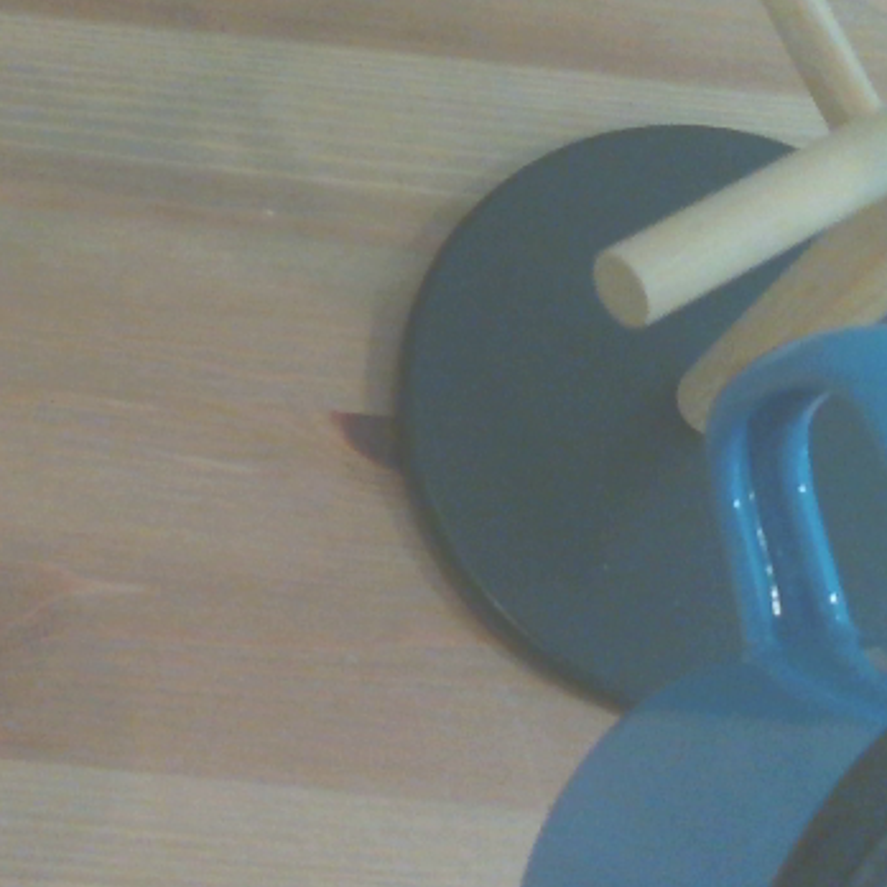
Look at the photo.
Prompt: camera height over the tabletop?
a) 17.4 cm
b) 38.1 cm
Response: b

